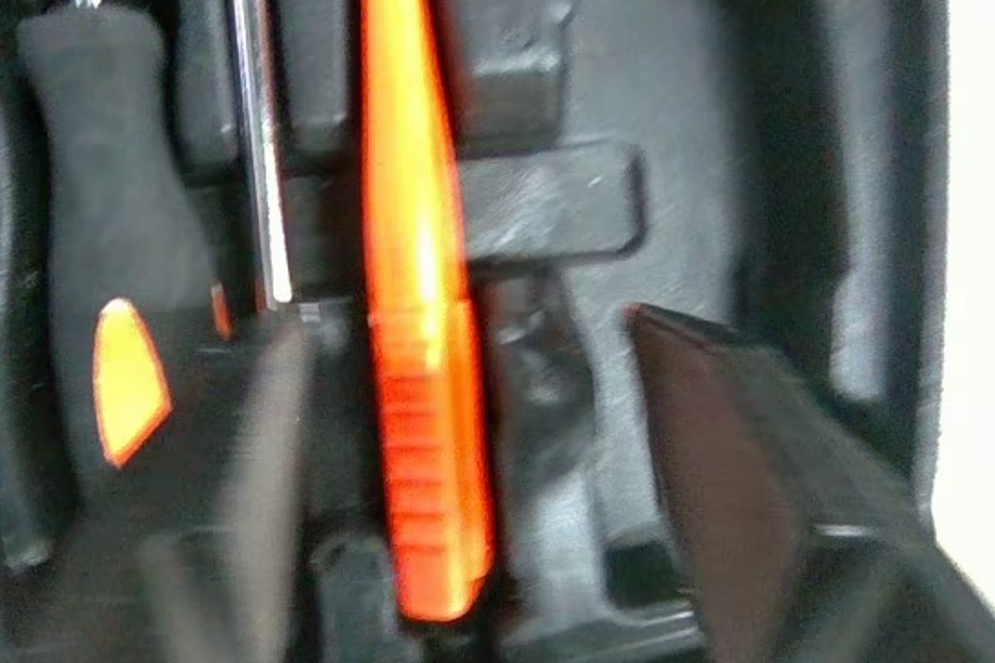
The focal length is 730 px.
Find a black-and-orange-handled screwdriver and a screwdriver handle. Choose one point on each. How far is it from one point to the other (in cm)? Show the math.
Black-and-orange-handled screwdriver: pixel (425, 352), depth ~ 10.1 cm
Screwdriver handle: pixel (130, 243), depth ~ 9.1 cm
Offset across the image ~ 4.0 cm
Depth offset = 10.1 - 9.1 = 1.0 cm
Straight-line distance = sqrt(offset across the image**2 + depth offset**2) = sqrt(4.0**2 + 1.0**2) = 4.1 cm
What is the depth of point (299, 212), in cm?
10.7
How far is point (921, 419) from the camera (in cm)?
10.7
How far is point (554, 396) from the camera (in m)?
0.10
